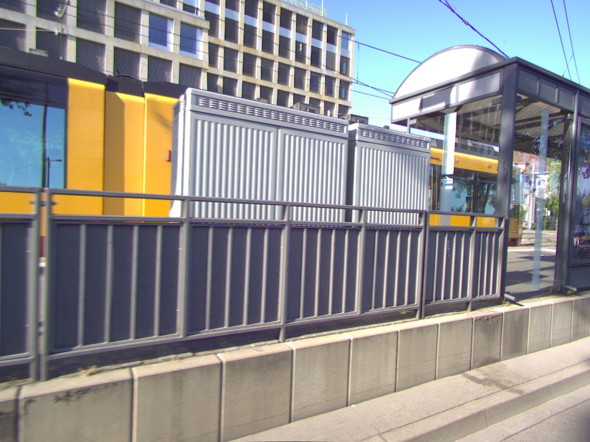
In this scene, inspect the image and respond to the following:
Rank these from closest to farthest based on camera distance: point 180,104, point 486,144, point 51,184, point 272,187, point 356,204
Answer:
1. point 180,104
2. point 272,187
3. point 356,204
4. point 51,184
5. point 486,144

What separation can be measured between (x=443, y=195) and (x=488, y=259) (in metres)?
1.07

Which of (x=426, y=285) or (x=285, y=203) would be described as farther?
(x=426, y=285)

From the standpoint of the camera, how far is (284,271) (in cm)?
254

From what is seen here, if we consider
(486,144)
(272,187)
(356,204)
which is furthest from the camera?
(486,144)

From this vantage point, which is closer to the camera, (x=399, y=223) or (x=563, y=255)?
(x=399, y=223)

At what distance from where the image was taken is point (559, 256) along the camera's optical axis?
15.5ft

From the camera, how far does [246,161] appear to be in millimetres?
2707

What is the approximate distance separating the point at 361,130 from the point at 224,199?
1.42 meters

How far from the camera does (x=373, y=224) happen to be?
11.1ft

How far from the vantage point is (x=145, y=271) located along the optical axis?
2.09 m

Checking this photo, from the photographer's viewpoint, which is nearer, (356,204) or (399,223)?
(356,204)

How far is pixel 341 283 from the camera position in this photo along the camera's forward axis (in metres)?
2.84

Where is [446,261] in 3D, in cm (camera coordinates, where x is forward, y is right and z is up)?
(350, 145, -37)

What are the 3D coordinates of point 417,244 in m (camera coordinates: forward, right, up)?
(3.26, 1.10, -0.20)

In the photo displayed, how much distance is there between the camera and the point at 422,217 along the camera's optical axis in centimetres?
328

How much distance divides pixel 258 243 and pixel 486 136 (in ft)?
19.2

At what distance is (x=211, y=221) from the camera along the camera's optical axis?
259 cm

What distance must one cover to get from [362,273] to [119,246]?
182cm

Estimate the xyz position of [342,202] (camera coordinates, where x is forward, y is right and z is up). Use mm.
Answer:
(3256, 421, 159)

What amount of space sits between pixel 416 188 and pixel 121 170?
16.3 feet

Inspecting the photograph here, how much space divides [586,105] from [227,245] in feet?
17.4

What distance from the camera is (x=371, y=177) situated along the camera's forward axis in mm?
3375
